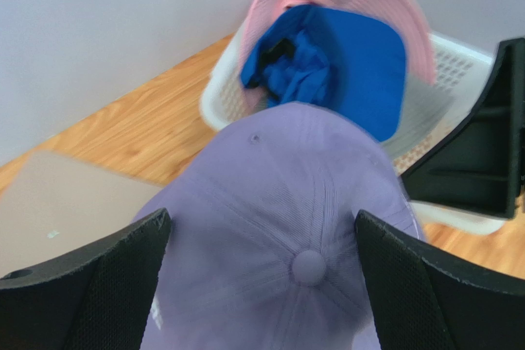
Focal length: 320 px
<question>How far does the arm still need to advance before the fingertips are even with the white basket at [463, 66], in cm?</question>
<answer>31.5 cm</answer>
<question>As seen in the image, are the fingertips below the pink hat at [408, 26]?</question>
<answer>yes</answer>
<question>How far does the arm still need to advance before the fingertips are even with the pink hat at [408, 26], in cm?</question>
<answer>32.9 cm</answer>
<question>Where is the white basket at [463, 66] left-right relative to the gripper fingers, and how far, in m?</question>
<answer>right by 0.273 m</answer>
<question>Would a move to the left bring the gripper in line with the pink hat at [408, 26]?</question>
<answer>no</answer>
